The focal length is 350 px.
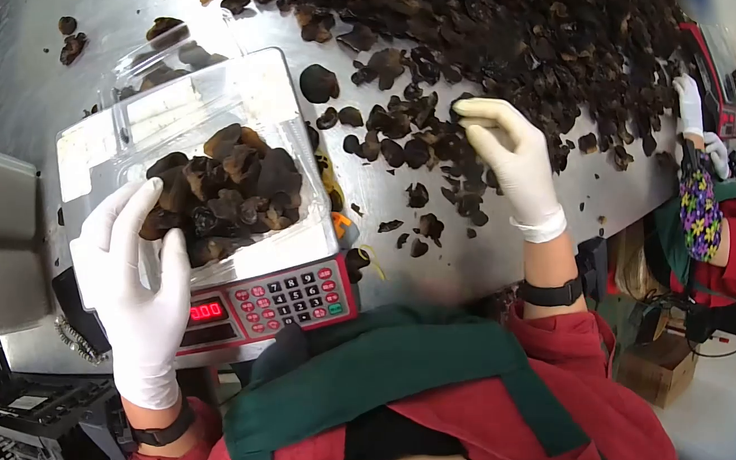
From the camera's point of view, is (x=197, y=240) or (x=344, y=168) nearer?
(x=197, y=240)

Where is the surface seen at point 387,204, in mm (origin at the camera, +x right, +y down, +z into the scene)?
(25, -32, 434)

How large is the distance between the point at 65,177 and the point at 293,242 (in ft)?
0.93

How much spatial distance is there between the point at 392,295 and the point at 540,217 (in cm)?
21.6

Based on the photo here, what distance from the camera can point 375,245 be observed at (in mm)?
431

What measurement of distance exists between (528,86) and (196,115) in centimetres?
44.2

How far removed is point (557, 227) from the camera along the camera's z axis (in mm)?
307

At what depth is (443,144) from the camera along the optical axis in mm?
439

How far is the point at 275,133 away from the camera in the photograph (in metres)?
0.31

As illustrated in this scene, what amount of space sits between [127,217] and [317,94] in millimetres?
304

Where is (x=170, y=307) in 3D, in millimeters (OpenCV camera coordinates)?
(-131, 56, 203)

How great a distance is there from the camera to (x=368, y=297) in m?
0.44

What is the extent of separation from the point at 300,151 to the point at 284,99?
5.5 centimetres

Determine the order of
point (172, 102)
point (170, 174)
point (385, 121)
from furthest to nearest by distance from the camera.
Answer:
point (385, 121)
point (172, 102)
point (170, 174)

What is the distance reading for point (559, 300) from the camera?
0.33m

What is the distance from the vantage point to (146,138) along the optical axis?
285 millimetres

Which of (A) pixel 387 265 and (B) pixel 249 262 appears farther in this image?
(A) pixel 387 265

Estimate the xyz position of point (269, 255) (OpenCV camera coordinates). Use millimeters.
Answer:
(-89, 24, 308)

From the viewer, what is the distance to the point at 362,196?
0.43m

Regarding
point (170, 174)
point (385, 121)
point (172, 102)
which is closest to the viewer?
point (170, 174)

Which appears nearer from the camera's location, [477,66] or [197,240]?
[197,240]

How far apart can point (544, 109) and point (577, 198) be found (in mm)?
153

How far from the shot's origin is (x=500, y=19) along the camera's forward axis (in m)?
0.41
